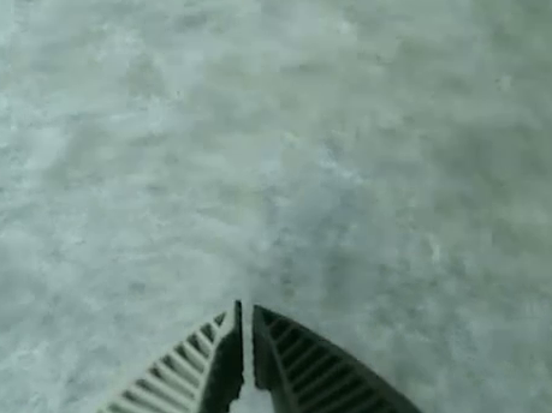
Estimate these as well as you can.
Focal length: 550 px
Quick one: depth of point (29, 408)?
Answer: 14.9 cm
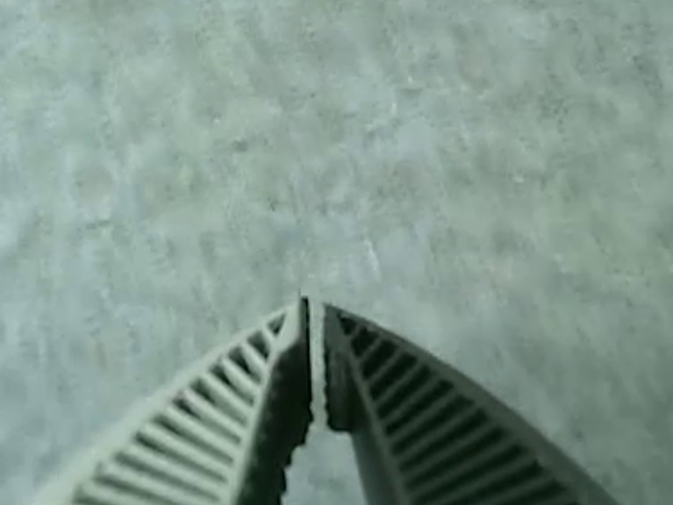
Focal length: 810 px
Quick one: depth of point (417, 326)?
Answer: 19.0 cm
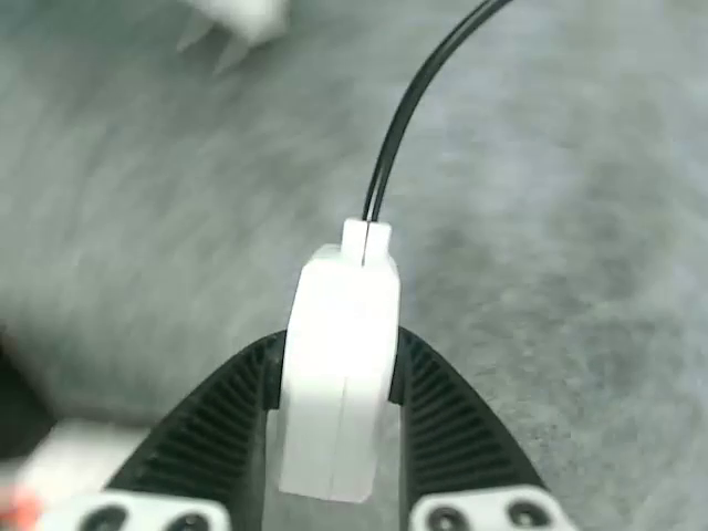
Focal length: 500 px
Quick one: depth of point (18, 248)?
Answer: 18.2 cm
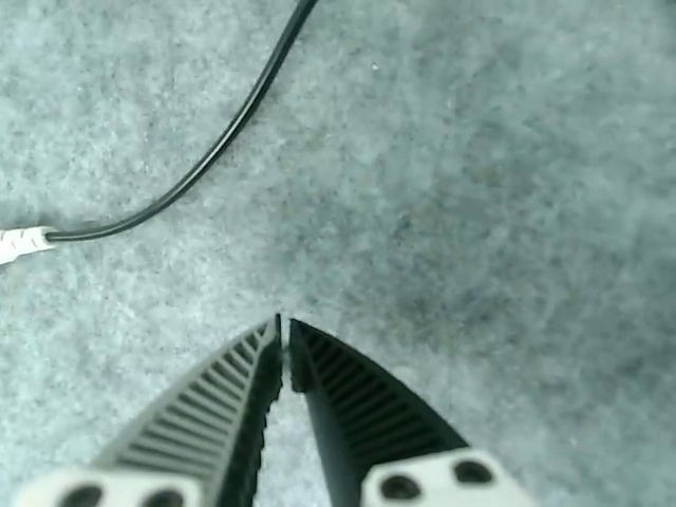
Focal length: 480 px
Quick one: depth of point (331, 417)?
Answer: 9.4 cm
